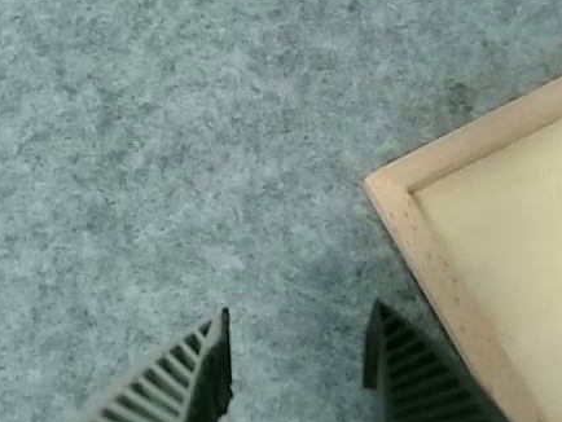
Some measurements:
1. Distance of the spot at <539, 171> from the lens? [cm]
Approx. 18.0 centimeters
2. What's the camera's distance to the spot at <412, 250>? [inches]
Approx. 6.9 inches
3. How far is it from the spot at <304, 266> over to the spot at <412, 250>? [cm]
Approx. 3.3 centimeters
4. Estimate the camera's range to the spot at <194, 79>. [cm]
Approx. 21.1 centimeters
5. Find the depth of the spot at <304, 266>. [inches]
Approx. 7.2 inches
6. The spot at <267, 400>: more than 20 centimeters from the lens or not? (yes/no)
No
